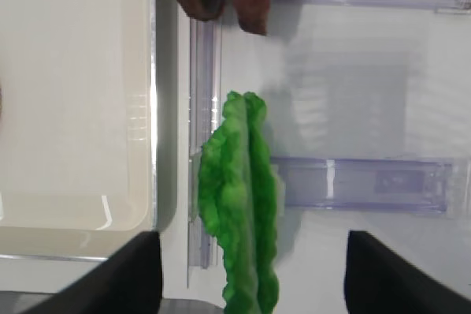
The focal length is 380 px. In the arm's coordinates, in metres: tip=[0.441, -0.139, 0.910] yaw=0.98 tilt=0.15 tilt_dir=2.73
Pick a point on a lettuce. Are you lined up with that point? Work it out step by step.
Lettuce: pixel (240, 237)
Where the gripper would land: (253, 249)
Offset right in the picture: about -0.004 m
Offset up in the picture: about 0.004 m
Picture right, in the arm's axes = (cos(yaw), sin(yaw)) = (cos(0.98), sin(0.98)) = (0.557, 0.830)
Picture up, in the arm's axes = (-sin(yaw), cos(yaw)) = (-0.830, 0.557)
Move = offset right * picture right + offset up * picture up = -0.004 * (0.557, 0.830) + 0.004 * (-0.830, 0.557) = (-0.006, -0.001) m
Target = tip + move = (0.441, -0.139) + (-0.006, -0.001) = (0.435, -0.140) m
Distance to move = sqrt((-0.006)^2 + (-0.001)^2) = 0.006 m
Lined up (within 0.02 m)? 0.006 < 0.02, so yes
